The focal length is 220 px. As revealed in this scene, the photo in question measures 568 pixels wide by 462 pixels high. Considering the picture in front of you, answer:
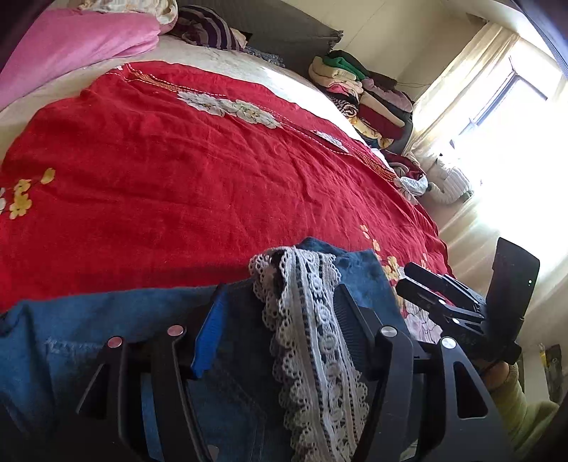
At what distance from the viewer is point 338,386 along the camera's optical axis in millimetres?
91

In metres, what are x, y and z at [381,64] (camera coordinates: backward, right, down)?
(-1.714, 1.127, -1.927)

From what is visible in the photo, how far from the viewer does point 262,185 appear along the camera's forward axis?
23.7 cm

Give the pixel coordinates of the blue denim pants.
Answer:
[106, 334]

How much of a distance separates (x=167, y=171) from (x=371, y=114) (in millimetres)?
1820

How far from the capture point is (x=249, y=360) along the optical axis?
0.11m

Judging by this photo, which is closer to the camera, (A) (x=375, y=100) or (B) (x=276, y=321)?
(B) (x=276, y=321)

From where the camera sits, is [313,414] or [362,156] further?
[362,156]

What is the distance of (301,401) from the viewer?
8.2 cm

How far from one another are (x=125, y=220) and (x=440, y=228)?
1814mm

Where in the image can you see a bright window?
(514, 107)

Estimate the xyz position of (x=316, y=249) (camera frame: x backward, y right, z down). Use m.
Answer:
(-0.195, 0.031, 0.014)

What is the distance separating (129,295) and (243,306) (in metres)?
0.07

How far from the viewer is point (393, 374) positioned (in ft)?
0.17

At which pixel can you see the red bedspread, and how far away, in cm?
[177, 171], 18.1 cm

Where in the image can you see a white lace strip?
(309,320)

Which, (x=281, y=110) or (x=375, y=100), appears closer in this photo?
(x=281, y=110)

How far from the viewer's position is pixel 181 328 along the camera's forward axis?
7.4 centimetres

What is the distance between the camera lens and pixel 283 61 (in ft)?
4.77

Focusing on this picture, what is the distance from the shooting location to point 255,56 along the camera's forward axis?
1185mm

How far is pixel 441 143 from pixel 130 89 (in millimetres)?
2131
